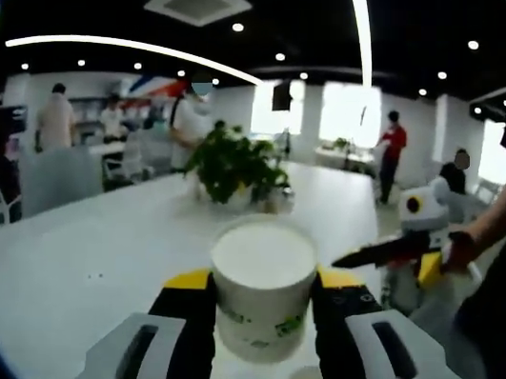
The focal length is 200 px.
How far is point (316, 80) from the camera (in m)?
4.79
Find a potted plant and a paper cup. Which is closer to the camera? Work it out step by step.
Potted plant: pixel (232, 166), depth ≈ 65.9 cm
Paper cup: pixel (264, 256), depth ≈ 9.0 cm
Compare the depths: 9.0 < 65.9
Closer: paper cup
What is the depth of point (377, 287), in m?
0.40
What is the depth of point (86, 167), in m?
0.73
